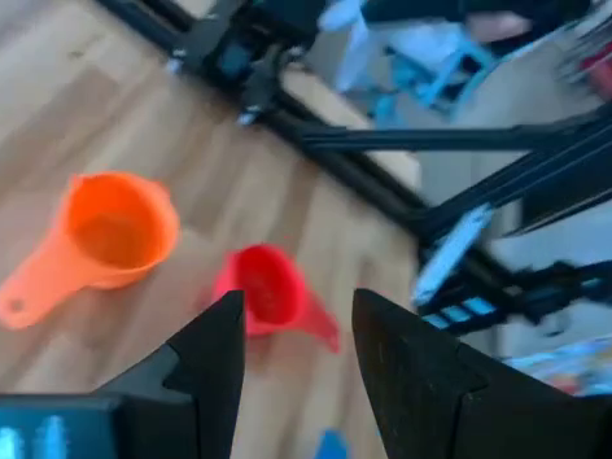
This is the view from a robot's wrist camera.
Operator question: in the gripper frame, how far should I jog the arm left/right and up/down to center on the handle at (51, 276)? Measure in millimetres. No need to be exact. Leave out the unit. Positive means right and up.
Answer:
(-152, -63)
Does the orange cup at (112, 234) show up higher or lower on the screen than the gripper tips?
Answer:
higher
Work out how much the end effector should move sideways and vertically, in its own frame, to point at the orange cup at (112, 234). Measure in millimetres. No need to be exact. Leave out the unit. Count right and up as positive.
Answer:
(-144, -66)
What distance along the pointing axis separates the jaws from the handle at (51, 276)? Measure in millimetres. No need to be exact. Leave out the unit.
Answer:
153
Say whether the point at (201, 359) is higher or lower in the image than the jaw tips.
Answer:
lower
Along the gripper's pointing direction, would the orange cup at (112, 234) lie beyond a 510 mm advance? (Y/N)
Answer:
N
